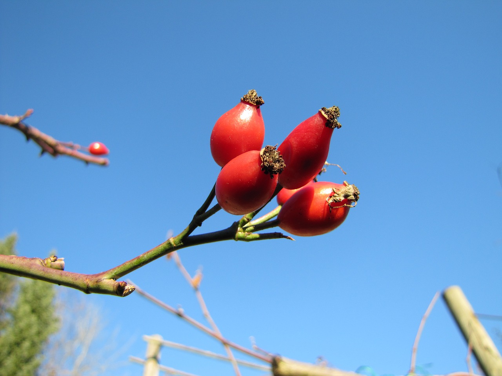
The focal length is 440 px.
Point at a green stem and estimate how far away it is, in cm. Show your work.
Position in the image: (264, 217)
Endpoints: (244, 227), (281, 207)
Size in the image = √((281 − 244)² + (227 − 207)²) = 42 px
Actual size ≈ 1.1 cm
Distance from the camera = focal length × actual size / size in the image = 440 × 1.1 / 42 = 11.5 cm
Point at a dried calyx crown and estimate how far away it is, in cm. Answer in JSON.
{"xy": [271, 160], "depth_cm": 9.0}
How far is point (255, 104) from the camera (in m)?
0.108
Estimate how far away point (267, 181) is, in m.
0.091
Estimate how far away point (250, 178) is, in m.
0.089
